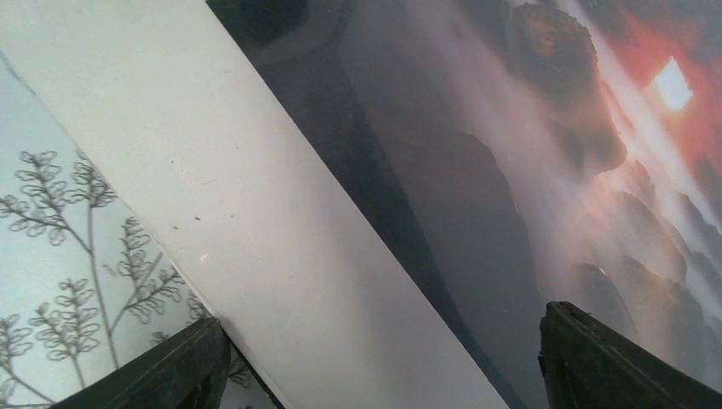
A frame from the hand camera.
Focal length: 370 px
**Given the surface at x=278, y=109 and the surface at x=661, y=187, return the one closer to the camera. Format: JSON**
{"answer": "surface at x=278, y=109"}

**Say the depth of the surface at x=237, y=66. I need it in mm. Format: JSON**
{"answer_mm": 111}

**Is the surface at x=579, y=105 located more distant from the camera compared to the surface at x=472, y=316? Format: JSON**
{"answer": true}

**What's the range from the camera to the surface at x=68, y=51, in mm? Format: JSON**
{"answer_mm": 100}

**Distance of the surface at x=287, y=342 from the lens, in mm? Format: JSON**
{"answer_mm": 103}

